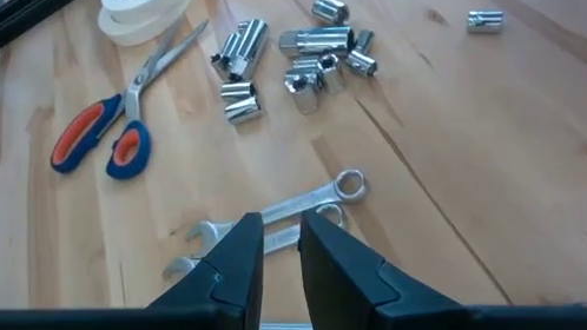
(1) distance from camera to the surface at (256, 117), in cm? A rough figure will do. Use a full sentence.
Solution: The depth of the surface at (256, 117) is 30cm.
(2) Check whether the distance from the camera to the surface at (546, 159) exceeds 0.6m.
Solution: No.
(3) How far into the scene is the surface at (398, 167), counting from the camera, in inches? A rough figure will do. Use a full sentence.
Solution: The distance between the lens and the surface at (398, 167) is 10in.
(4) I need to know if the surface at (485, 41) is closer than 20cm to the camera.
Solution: No.
